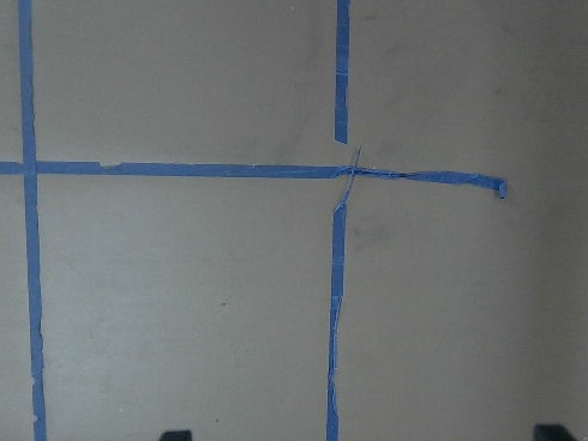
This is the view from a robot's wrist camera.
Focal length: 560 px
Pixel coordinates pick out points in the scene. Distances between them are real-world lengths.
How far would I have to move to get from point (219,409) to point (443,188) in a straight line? 26.2cm
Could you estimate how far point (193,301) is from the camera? 45.8cm
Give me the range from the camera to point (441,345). 46.1cm
